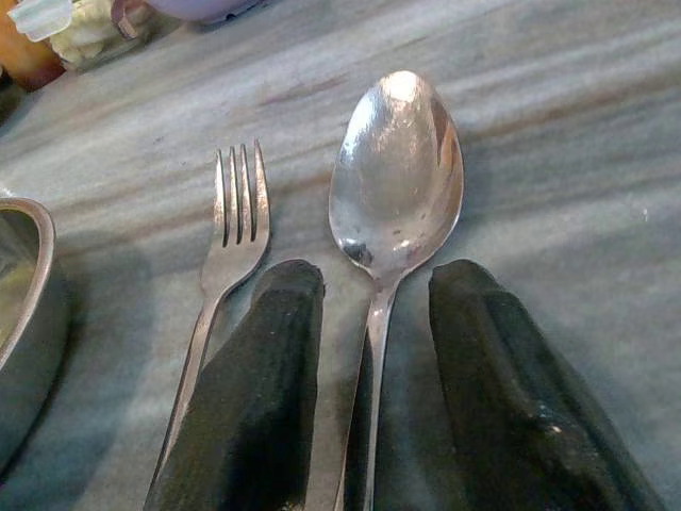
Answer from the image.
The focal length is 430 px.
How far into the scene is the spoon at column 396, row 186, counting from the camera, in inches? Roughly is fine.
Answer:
It's 5 inches away.
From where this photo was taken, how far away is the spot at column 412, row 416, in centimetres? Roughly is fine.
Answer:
It's roughly 9 centimetres from the lens.
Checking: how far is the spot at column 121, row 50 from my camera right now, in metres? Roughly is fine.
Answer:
0.34 metres, roughly.
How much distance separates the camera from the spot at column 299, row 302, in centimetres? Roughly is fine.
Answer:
Somewhere near 9 centimetres.
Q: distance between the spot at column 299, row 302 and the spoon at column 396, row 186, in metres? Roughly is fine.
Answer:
My estimate is 0.06 metres.
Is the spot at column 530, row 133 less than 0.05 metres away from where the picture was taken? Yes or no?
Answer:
No
